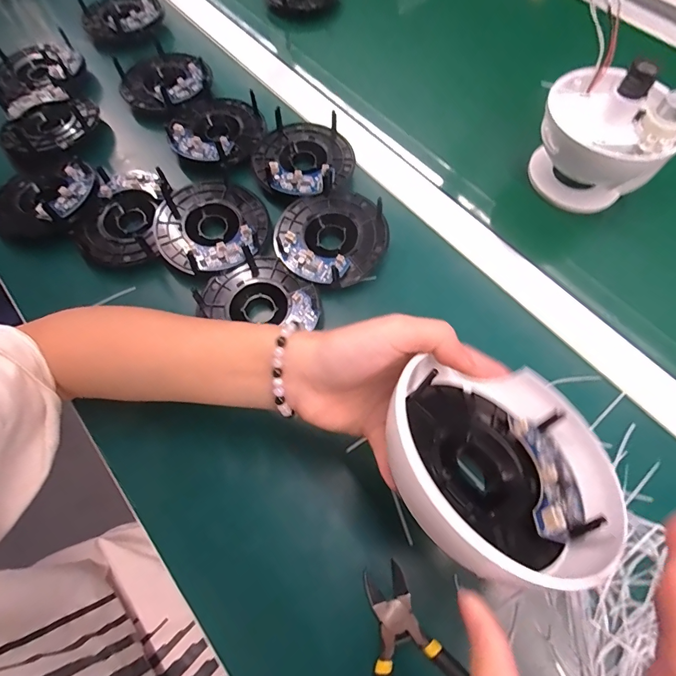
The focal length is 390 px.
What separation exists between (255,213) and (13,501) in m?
0.287

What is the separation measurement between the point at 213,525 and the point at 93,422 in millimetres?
118

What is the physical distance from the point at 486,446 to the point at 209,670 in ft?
1.012

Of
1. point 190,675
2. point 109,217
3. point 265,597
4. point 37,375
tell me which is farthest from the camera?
point 109,217

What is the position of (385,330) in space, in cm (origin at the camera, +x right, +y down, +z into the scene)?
(2.3, -0.3, 19.2)

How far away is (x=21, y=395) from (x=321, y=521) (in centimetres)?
20.8

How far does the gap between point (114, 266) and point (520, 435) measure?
1.164ft

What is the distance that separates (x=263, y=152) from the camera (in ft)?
1.334

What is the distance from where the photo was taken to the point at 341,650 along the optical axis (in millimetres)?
252

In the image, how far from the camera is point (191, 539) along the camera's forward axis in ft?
0.929

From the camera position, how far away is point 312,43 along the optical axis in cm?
86.7

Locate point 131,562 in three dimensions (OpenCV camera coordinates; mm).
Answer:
(-192, 208, 366)

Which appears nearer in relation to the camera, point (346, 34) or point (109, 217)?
point (109, 217)

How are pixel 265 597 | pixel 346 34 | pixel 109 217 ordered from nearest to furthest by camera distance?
pixel 265 597
pixel 109 217
pixel 346 34

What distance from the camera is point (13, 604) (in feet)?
0.702

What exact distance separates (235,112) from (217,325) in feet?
1.030

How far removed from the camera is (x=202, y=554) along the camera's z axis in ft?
0.915

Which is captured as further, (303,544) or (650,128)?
(650,128)

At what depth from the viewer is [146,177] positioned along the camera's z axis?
381 millimetres

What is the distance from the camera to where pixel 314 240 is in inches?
14.35

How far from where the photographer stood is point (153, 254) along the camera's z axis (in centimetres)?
35.6

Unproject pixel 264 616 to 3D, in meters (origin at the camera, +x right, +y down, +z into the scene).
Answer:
(-0.049, 0.187, 0.264)

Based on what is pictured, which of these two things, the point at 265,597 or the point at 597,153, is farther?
the point at 597,153
